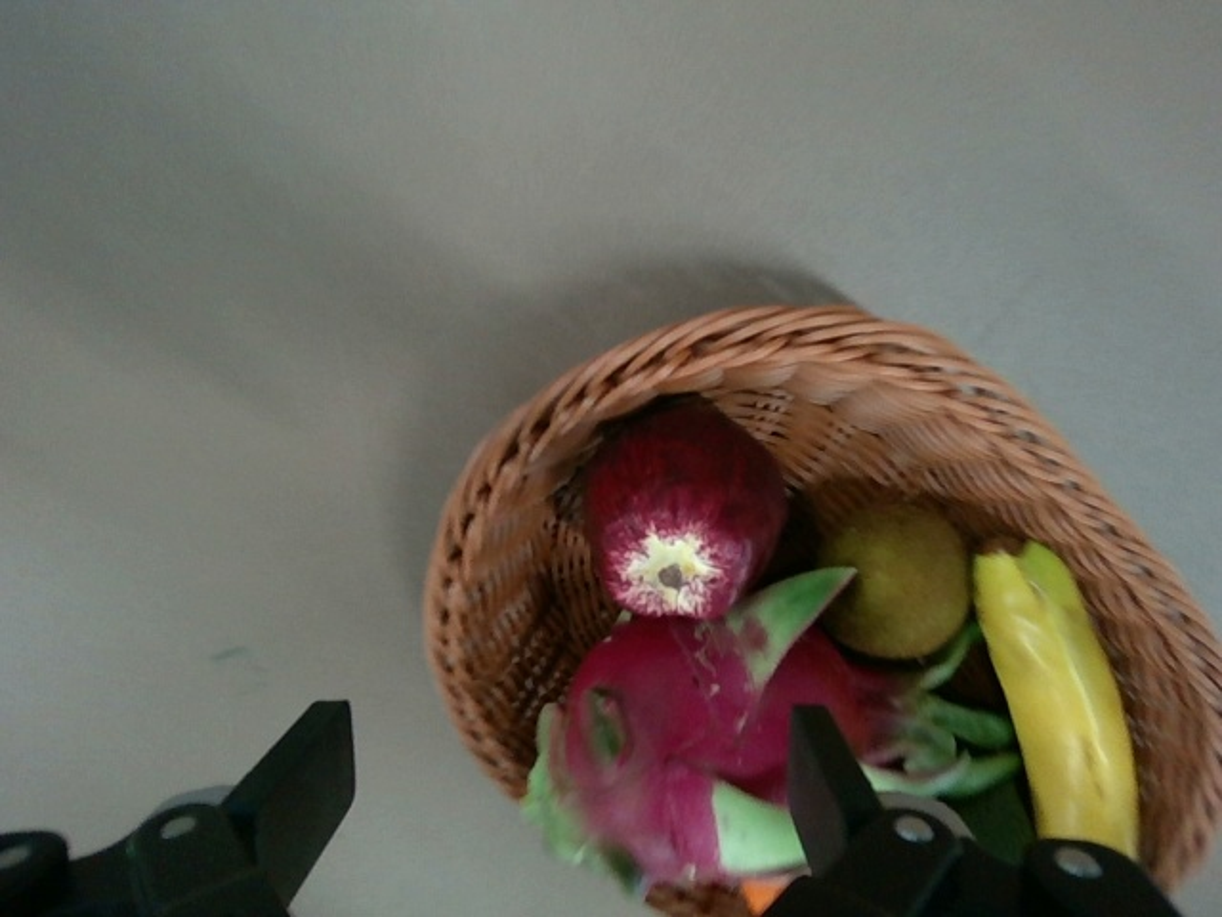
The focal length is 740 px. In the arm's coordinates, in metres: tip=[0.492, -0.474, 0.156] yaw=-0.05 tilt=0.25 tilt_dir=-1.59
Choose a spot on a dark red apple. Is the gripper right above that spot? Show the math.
Dark red apple: at (684, 491)
Going straight down, the gripper lands at: (587, 500)
Offset right in the image ~ 0.033 m
Offset up in the image ~ 0.031 m
Image right, in the arm's axes = (cos(yaw), sin(yaw)) = (cos(-0.05), sin(-0.05)) = (0.999, -0.050)
Image up, in the arm's axes = (-sin(yaw), cos(yaw)) = (0.050, 0.999)
Move = offset right * image right + offset up * image up = 0.033 * (0.999, -0.050) + 0.031 * (0.050, 0.999) = (0.035, 0.029) m
New position = tip + move = (0.492, -0.474) + (0.035, 0.029) = (0.527, -0.445) m
Distance to move = sqrt(0.035**2 + 0.029**2) = 0.045 m
Lined up (within 0.02 m)? 0.045 >= 0.02, so no
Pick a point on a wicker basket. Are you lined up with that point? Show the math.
Wicker basket: at (871, 409)
Going straight down, the gripper lands at: (587, 500)
Offset right in the image ~ 0.106 m
Offset up in the image ~ 0.041 m
Image right, in the arm's axes = (cos(yaw), sin(yaw)) = (cos(-0.05), sin(-0.05)) = (0.999, -0.050)
Image up, in the arm's axes = (-sin(yaw), cos(yaw)) = (0.050, 0.999)
Move = offset right * image right + offset up * image up = 0.106 * (0.999, -0.050) + 0.041 * (0.050, 0.999) = (0.108, 0.036) m
New position = tip + move = (0.492, -0.474) + (0.108, 0.036) = (0.600, -0.438) m
Distance to move = sqrt(0.108**2 + 0.036**2) = 0.114 m
Lined up (within 0.02 m)? 0.114 >= 0.02, so no
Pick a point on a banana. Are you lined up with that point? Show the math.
Banana: at (1045, 650)
Going straight down, the gripper lands at: (587, 500)
Offset right in the image ~ 0.169 m
Offset up in the image ~ -0.044 m
Image right, in the arm's axes = (cos(yaw), sin(yaw)) = (cos(-0.05), sin(-0.05)) = (0.999, -0.050)
Image up, in the arm's axes = (-sin(yaw), cos(yaw)) = (0.050, 0.999)
Move = offset right * image right + offset up * image up = 0.169 * (0.999, -0.050) + (-0.044) * (0.050, 0.999) = (0.167, -0.052) m
New position = tip + move = (0.492, -0.474) + (0.167, -0.052) = (0.659, -0.526) m
Distance to move = sqrt(0.167**2 + (-0.052)**2) = 0.175 m
Lined up (within 0.02 m)? 0.175 >= 0.02, so no
